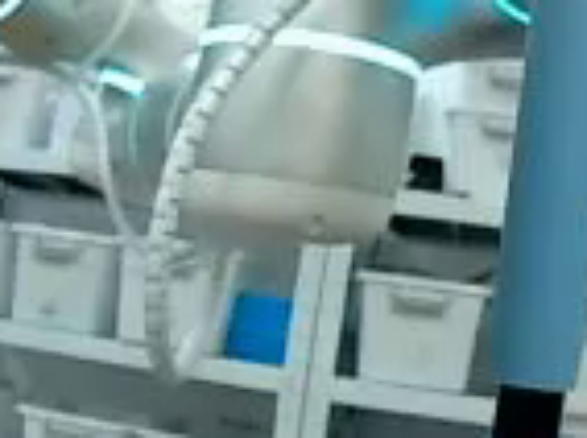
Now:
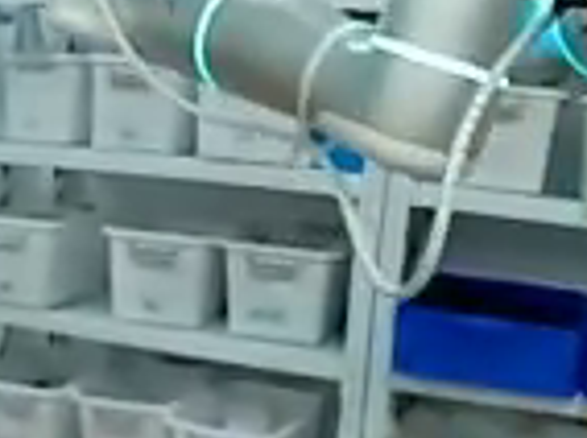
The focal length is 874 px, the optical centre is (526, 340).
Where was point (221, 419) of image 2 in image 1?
out of view
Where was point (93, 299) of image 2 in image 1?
out of view
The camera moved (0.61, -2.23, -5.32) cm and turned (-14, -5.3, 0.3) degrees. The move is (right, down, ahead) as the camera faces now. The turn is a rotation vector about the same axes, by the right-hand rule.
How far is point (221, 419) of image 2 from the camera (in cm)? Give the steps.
Same point in image 1: out of view, so can't triangulate
Depth by eye ~ 211.5 cm
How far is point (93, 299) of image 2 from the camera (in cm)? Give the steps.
Same point in image 1: out of view, so can't triangulate
Depth by eye ~ 217.8 cm
